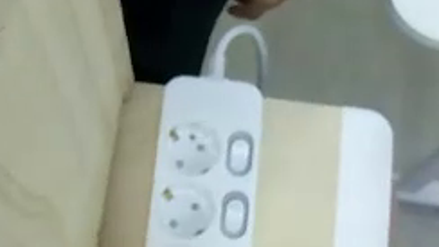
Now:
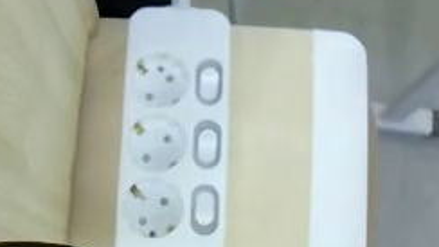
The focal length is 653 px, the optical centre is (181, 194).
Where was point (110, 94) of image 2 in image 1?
[141, 159]
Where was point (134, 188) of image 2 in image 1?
out of view
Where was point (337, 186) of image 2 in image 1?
out of view
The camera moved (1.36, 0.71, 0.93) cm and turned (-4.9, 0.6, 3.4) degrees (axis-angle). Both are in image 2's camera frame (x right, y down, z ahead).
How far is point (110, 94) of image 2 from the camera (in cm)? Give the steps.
Same point in image 1: (141, 159)
Lens distortion: small
Corrected for the turn = (141, 159) rotated by (4.9, -0.6, -3.4) degrees = (130, 105)
Disparity in x = 130 - 110 = 20 px
Pixels from centre = 130 - 181 = -51 px
Depth = (focal length × move right - pixels from centre × move ahead) / disparity = (653 × 1.36 - (-51) × 0.93) / 20 = (888.08 - (-47.43)) / 20 = 935.51 / 20 = 46.8 cm
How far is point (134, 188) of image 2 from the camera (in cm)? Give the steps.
Same point in image 1: out of view, so can't triangulate
Depth by eye ≈ 41.1 cm
